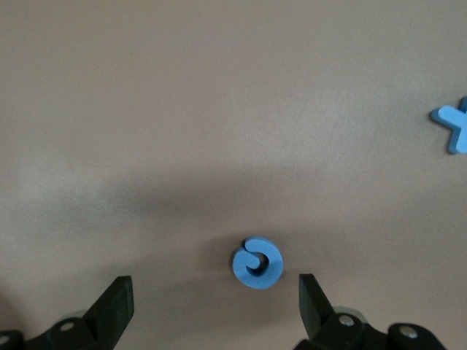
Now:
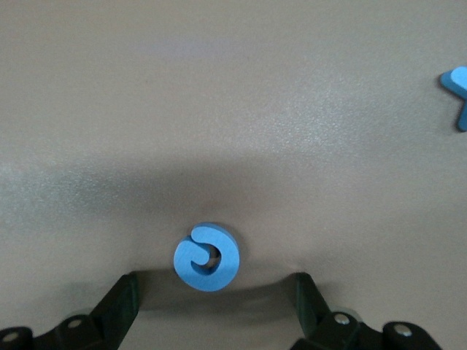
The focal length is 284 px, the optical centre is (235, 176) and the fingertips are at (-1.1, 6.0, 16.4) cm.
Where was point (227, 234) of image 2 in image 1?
[272, 244]
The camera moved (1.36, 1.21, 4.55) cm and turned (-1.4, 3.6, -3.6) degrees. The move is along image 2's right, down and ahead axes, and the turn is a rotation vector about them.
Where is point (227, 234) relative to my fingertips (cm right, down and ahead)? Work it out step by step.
Same point in image 1: (272, 244)
Lens distortion: small
With the camera's turn undone = (272, 244) rotated by (1.4, -3.6, 3.6) degrees = (250, 238)
Shift in x = 250 - 227 = 23 px
Pixels from centre = 250 - 235 = 15 px
Depth = (focal length × move right - pixels from centre × move ahead) / shift = (284 × 1.36 - 15 × 4.55) / 23 = (386.24 - 68.25) / 23 = 317.99 / 23 = 13.8 cm
Right of the camera = (x - centre x) × depth / focal length = (227 - 235) × 13.8 / 284 = -0.4 cm
Down from the camera = (y - centre y) × depth / focal length = (234 - 176) × 13.8 / 284 = 2.8 cm
Offset = (right, down, depth) - fingertips = (-0.4, 2.8, 13.8) - (-1.1, 6.0, 16.4) = (0.7, -3.2, -2.6) cm
If I closed now, would that point be between the fingertips? no
